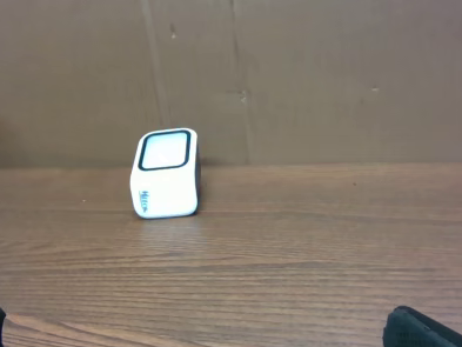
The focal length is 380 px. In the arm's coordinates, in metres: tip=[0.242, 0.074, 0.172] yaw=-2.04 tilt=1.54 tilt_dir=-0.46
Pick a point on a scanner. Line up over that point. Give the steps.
Scanner: at (163, 175)
Going straight down, the gripper lands: below the picture
Gap right in the picture ≈ -0.077 m
Gap up in the picture ≈ 0.390 m
Picture right, in the arm's axes = (cos(yaw), sin(yaw)) = (cos(-2.04), sin(-2.04)) = (-0.452, -0.892)
Picture up, in the arm's axes = (-sin(yaw), cos(yaw)) = (0.892, -0.452)
Move = gap right · picture right + gap up · picture up = -0.077 · (-0.452, -0.892) + 0.390 · (0.892, -0.452) = (0.383, -0.108) m
Goal = tip + move = (0.242, 0.074) + (0.383, -0.108) = (0.625, -0.034) m
Distance to move = √(0.383² + (-0.108)²) = 0.398 m
Already lined up (within 0.02 m)? 0.398 ≥ 0.02, so no
